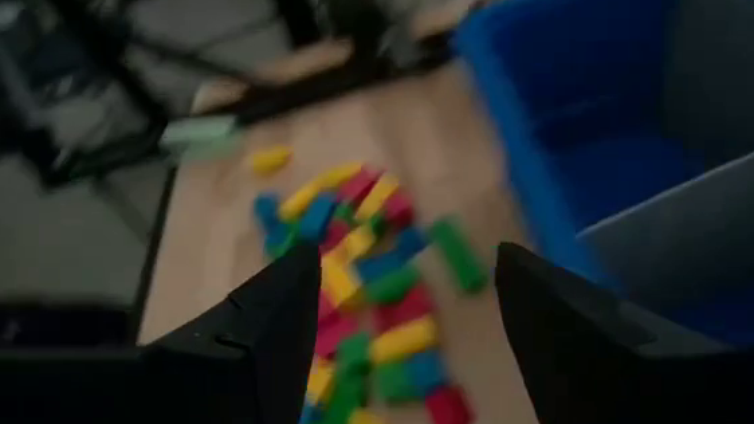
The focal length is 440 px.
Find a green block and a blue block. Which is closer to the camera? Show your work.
Green block: pixel (446, 234), depth ≈ 47.7 cm
Blue block: pixel (424, 366), depth ≈ 37.4 cm
Comparison: 37.4 < 47.7
Closer: blue block
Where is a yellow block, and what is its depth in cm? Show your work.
Pixel: (412, 336)
Edge pixels: (371, 354), (436, 328)
Apparent span = √((436 − 371)² + (354 − 328)²) = 70 px
True span ≈ 6.4 cm
Depth = focal length × true span / apparent span = 440 × 6.4 / 70 = 40.2 cm
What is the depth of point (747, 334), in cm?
32.4
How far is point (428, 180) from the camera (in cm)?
55.6
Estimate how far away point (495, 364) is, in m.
0.388
